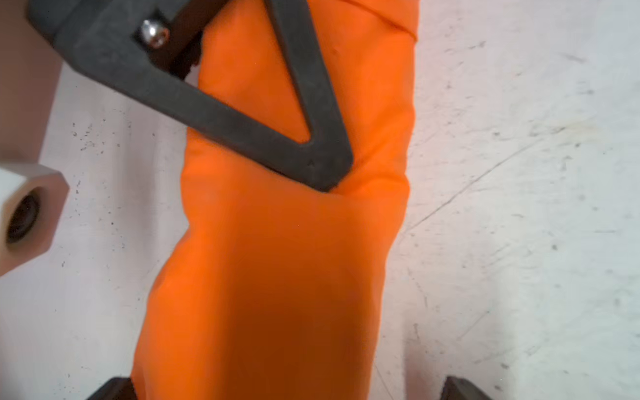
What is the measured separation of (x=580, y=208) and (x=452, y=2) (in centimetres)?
8.4

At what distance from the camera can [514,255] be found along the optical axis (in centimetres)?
12.3

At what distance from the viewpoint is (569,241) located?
117mm

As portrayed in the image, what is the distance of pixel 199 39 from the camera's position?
0.308 feet

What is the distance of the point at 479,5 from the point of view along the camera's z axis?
5.23 inches

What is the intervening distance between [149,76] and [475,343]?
13.5 centimetres

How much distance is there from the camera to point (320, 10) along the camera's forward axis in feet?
0.320

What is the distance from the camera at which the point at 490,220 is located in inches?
5.00

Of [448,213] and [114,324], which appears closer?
[448,213]

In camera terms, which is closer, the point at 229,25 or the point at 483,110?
the point at 229,25

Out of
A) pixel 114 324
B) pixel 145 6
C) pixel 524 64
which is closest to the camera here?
pixel 145 6

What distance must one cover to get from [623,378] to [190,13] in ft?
0.523

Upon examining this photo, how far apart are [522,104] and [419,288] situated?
7.2cm

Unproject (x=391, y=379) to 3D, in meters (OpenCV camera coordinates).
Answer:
(0.029, 0.070, 0.138)

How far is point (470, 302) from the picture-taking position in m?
0.128

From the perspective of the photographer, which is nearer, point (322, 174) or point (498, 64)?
point (322, 174)

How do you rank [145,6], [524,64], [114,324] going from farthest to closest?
1. [114,324]
2. [524,64]
3. [145,6]

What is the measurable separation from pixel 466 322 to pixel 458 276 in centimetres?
1.6

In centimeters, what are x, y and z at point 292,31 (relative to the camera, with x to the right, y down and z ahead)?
(-0.8, -4.1, 8.7)

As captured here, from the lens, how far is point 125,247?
22.2 cm

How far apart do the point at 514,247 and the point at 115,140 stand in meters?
0.255

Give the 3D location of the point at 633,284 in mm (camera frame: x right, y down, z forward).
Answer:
(94, 24, 110)

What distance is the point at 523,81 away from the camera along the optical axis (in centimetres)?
12.6
